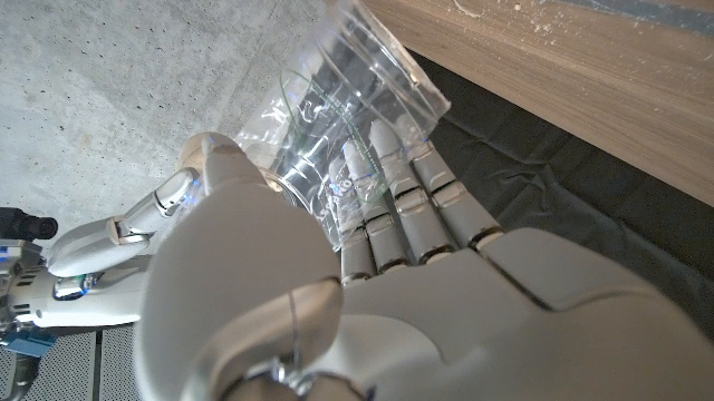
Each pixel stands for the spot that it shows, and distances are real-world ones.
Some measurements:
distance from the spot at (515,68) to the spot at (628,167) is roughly 8.4 inches
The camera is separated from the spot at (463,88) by 21.7 inches.
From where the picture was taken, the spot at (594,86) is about 11.3 inches away.
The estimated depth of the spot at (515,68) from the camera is 14.6 inches.
